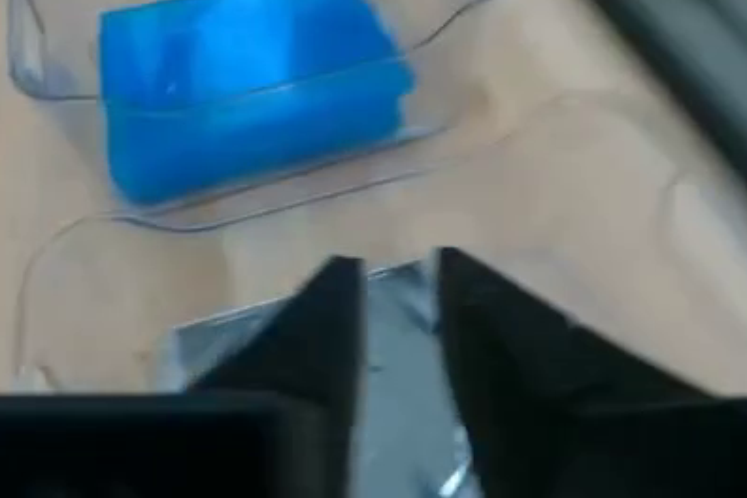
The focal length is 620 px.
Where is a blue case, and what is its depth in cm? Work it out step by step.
Location: (255, 76)
Edge pixels: (105, 113), (396, 51)
Span in the image = √((396 − 105)² + (113 − 51)²) = 298 px
Actual span ≈ 17.8 cm
Distance = focal length × actual span / span in the image = 620 × 17.8 / 298 = 37.0 cm
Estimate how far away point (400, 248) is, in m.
0.344
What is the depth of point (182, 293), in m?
0.327
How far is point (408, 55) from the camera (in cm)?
44.6
